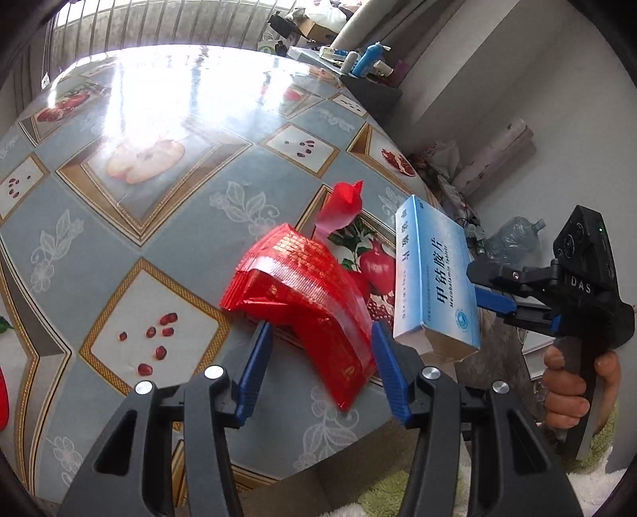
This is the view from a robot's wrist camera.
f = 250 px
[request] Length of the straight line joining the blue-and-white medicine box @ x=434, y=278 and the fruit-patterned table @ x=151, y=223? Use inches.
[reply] 7.6 in.
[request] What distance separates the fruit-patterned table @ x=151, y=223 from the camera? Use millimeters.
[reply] 126 mm.
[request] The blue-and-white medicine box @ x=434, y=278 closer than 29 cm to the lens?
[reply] Yes.
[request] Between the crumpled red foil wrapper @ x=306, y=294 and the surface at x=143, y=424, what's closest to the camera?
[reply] The surface at x=143, y=424.
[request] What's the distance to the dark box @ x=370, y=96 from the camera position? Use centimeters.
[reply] 92.5 cm.
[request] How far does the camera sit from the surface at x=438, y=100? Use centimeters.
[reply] 97.6 cm.
